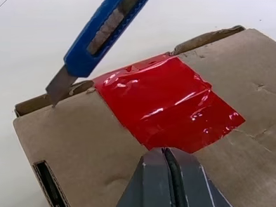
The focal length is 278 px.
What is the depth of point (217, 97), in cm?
13.1
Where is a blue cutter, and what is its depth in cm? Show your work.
Location: (105, 29)
Endpoints: (90, 20), (115, 41)
Apparent span = √((115 − 90)² + (41 − 20)²) = 33 px
Real span ≈ 1.3 cm
Distance = focal length × real span / apparent span = 278 × 1.3 / 33 = 11.0 cm
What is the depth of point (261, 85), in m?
0.138
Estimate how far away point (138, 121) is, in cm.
12.0
